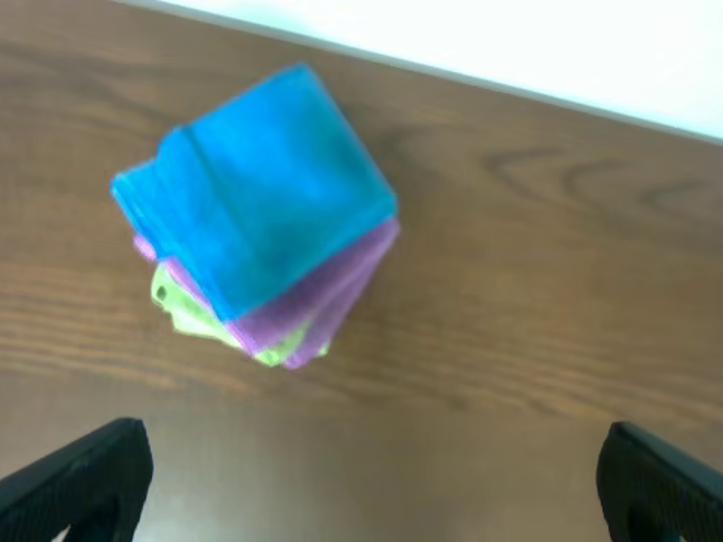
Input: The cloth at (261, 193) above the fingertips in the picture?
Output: yes
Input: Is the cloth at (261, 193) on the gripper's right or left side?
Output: left
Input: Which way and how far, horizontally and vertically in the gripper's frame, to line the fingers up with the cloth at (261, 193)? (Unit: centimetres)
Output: left: 7.0, down: 2.2
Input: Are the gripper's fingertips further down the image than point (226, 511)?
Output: no
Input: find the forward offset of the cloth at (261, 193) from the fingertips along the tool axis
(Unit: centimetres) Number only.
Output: 23.6
